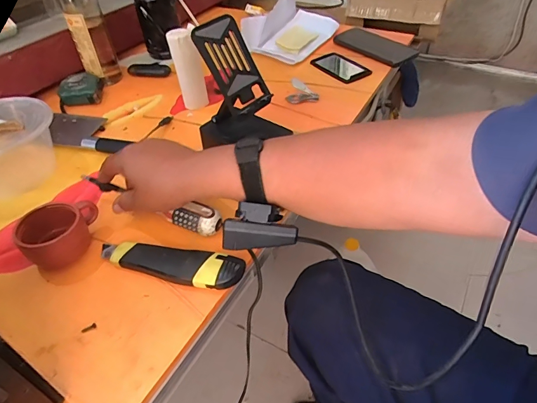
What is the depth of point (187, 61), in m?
0.58
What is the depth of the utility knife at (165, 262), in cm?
39.1
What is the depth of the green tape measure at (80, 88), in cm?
67.2
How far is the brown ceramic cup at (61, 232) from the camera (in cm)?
41.1
